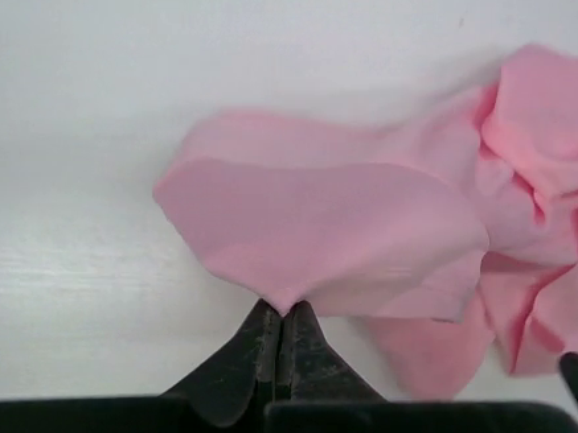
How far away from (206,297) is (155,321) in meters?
0.038

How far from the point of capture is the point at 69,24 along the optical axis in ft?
1.209

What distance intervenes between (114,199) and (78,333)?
92 millimetres

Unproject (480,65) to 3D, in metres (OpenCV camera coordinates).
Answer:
(0.154, -0.121, 0.416)

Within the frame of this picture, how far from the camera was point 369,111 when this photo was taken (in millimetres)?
395

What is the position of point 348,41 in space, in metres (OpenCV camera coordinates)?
(0.045, -0.132, 0.400)

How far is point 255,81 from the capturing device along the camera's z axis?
38.4 centimetres

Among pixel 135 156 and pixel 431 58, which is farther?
pixel 431 58

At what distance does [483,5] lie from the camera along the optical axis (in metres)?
0.424

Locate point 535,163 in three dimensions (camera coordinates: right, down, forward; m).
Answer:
(0.171, -0.037, 0.354)

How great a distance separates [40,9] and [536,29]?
37.9cm

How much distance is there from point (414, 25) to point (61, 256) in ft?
1.023

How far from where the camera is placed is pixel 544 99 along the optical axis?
14.32 inches

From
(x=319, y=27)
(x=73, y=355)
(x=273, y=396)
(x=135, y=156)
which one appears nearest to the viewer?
(x=273, y=396)

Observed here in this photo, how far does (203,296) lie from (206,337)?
0.028 meters

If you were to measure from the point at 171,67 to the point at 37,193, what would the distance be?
125 millimetres

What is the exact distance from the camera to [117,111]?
36.5 centimetres

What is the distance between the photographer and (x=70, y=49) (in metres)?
0.366

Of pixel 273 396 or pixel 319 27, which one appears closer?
pixel 273 396

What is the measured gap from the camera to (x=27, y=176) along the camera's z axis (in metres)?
0.349

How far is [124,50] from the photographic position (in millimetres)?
372

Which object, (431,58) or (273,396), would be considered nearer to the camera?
(273,396)

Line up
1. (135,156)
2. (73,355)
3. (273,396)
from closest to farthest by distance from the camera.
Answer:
(273,396)
(73,355)
(135,156)
